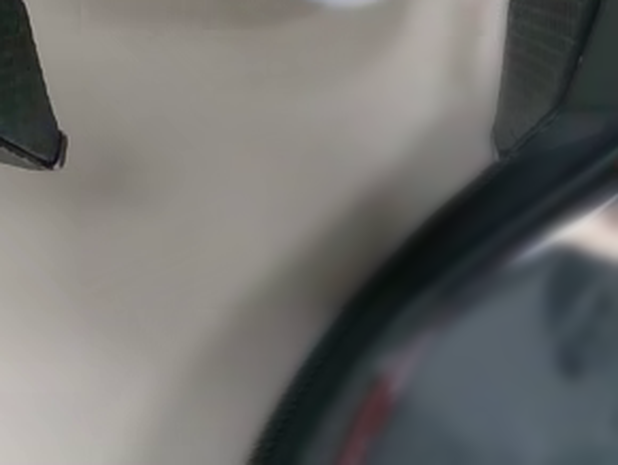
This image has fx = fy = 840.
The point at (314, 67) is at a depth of one hundred fifty-one millimetres.
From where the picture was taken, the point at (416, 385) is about one hundred forty-six millimetres away.
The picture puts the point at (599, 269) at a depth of one hundred fifty-nine millimetres.
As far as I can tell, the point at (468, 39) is one hundred sixty-two millimetres from the camera.
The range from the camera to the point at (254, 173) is one hundred fifty-three millimetres.
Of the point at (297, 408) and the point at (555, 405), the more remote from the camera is the point at (555, 405).
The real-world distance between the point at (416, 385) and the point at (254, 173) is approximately forty-seven millimetres.
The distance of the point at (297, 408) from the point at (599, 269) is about sixty-five millimetres.
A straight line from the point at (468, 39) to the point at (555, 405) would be seventy-three millimetres long.
